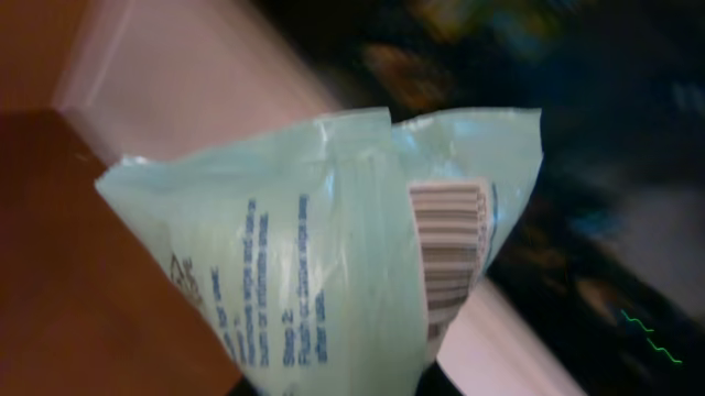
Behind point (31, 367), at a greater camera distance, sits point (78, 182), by seven inches.
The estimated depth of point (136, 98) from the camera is twenty-three inches.
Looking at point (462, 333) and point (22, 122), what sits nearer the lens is point (462, 333).
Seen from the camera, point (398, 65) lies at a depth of eighteen inches.
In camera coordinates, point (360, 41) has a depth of nineteen inches.
